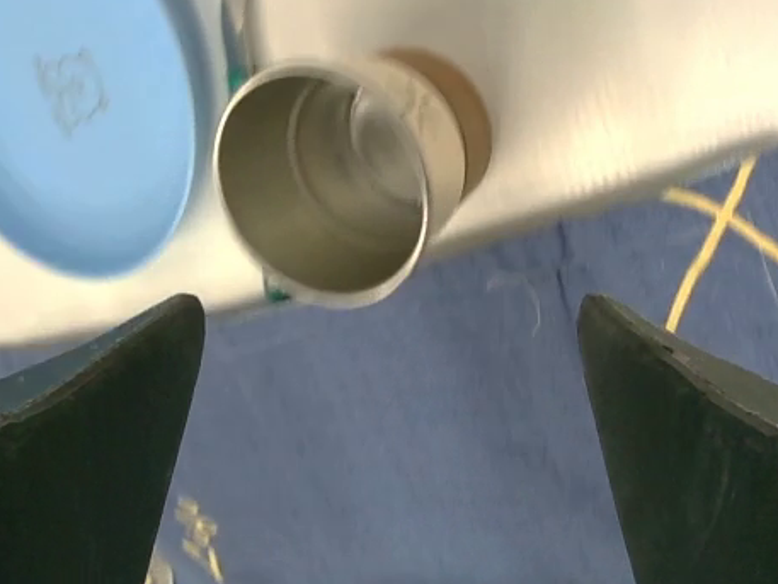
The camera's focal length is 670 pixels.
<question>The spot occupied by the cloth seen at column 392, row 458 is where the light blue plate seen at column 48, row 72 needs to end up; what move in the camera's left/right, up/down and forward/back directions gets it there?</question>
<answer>7.0in to the right; 7.7in down; 0.2in back</answer>
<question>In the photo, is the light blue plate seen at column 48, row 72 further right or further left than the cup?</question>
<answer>left</answer>
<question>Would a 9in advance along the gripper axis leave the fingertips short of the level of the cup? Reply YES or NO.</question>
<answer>NO</answer>
